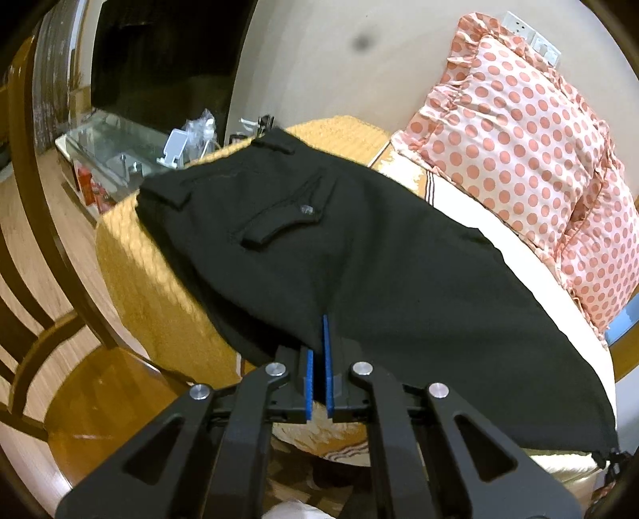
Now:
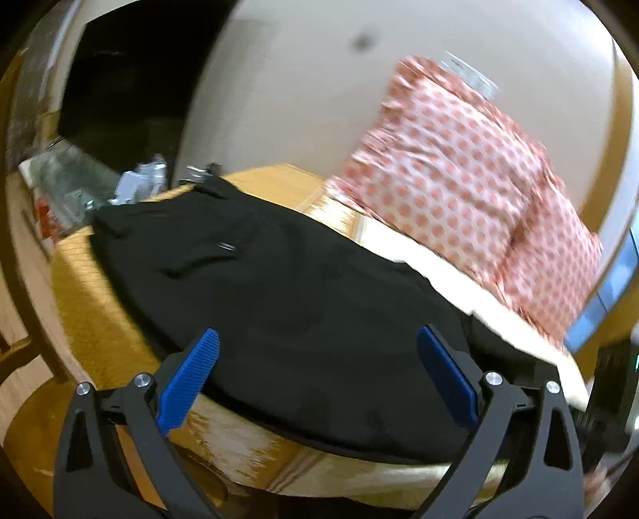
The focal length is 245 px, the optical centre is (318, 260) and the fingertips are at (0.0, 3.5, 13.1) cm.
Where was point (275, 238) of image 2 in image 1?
[354, 197]
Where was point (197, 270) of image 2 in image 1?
[278, 238]
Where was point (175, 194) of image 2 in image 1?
[232, 150]
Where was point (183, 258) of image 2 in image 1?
[262, 225]
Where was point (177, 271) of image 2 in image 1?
[258, 242]
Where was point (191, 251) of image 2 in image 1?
[268, 217]
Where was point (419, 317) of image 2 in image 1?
[496, 290]
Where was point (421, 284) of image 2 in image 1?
[495, 255]
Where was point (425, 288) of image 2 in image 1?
[498, 260]
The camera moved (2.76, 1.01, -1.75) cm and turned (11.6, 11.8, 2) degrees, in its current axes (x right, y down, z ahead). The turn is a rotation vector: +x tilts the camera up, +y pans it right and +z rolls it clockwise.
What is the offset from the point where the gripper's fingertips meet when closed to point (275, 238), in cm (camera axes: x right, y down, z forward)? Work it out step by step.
Same point in image 1: (354, 197)
Lens distortion: small
Without the rotation = (354, 197) rotated by (-11.6, -11.8, -2) degrees = (302, 248)
Parallax in x = 302 - 275 = 27 px
Pixels from centre = 302 - 318 = -16 px
Depth = (focal length · move right - pixels from centre · move ahead) / parallax = (245 · 2.76 - (-16) · (-1.75)) / 27 = (676.2 - 28) / 27 = 648.2 / 27 = 24.0 cm
Right of the camera = (x - centre x) · depth / focal length = (275 - 318) · 24.0 / 245 = -4.2 cm
Down from the camera = (y - centre y) · depth / focal length = (238 - 260) · 24.0 / 245 = -2.2 cm
Offset = (right, down, depth) - fingertips = (-4.2, -2.2, 24.0) - (0.0, 3.5, 13.1) = (-4.2, -5.7, 10.9) cm
If I closed now, would that point be between the fingertips? no
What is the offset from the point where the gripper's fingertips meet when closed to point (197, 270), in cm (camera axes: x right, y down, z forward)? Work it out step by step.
Same point in image 1: (278, 238)
Lens distortion: too large to triangulate
Depth ≈ 14.7 cm
Right of the camera ≈ -7.9 cm
Down from the camera ≈ 0.6 cm
Offset = (right, down, depth) - fingertips = (-7.9, 0.6, 14.7) - (0.0, 3.5, 13.1) = (-7.9, -2.9, 1.6) cm
If I closed now, would that point be between the fingertips? no
